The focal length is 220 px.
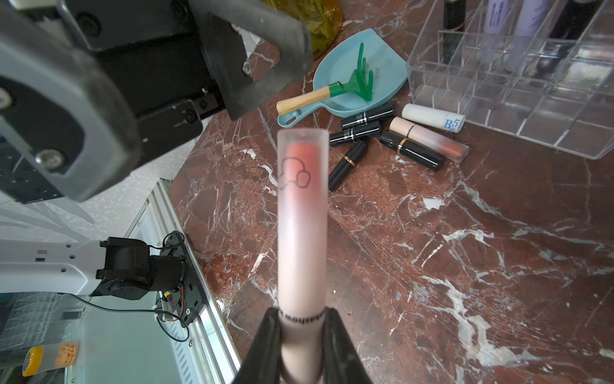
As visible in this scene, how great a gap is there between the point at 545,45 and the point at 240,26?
0.942ft

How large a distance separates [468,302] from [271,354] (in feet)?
0.764

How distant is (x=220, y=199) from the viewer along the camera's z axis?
1.536 ft

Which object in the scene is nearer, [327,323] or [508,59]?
[327,323]

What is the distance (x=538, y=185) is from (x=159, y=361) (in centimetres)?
64.0

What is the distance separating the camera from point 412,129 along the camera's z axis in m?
0.269

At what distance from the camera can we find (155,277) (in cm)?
39.9

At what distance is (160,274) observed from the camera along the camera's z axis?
40.6cm

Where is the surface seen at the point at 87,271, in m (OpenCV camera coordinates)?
(-0.304, 0.104, 0.309)

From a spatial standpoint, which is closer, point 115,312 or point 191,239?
point 191,239

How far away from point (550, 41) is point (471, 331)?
262 mm

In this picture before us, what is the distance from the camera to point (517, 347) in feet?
0.616

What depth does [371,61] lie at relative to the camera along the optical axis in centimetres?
34.9

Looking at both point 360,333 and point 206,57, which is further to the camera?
point 360,333

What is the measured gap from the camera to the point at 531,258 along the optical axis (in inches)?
7.79

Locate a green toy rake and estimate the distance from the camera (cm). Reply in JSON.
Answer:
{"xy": [359, 84], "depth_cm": 34.1}

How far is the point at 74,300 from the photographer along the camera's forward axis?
0.678 meters

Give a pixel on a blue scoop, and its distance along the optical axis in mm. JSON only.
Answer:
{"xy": [381, 77], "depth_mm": 331}

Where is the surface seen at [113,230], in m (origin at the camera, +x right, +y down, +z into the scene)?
(-0.563, 0.104, 0.651)

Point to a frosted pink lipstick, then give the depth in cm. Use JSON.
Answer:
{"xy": [300, 216], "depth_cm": 7.3}
